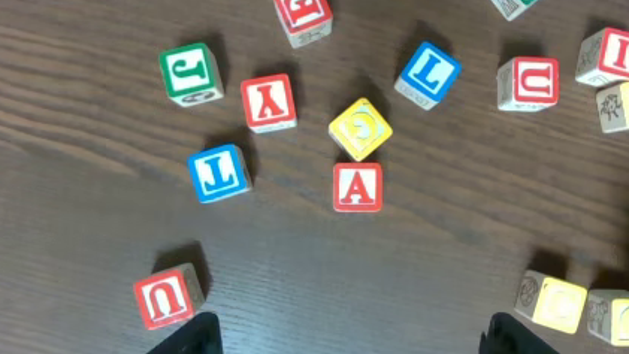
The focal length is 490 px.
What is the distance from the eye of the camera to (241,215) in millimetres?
334

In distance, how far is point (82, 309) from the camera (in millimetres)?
333

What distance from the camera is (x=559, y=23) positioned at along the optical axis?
1.100 ft

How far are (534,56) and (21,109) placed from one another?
0.356 m

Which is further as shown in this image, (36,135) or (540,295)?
(36,135)

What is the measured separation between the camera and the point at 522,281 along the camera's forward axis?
330 mm

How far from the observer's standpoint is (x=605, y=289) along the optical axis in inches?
12.95

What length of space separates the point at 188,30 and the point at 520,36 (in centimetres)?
23.3

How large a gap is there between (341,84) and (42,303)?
24.7 centimetres

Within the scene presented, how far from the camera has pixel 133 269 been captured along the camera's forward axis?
0.333 metres

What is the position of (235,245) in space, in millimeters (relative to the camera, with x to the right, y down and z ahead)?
(-53, 46, 333)

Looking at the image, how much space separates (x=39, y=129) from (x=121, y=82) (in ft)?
0.205

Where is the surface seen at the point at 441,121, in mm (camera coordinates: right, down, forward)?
(89, -39, 334)

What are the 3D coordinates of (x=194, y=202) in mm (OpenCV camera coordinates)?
(-80, 17, 334)

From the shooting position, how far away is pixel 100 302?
33.3 cm

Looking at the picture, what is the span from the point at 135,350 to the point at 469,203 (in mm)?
246

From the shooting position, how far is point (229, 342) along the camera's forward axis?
0.331 metres

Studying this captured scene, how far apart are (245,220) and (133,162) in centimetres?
8.5

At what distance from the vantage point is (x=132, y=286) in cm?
33.3

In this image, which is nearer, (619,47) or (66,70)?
(619,47)
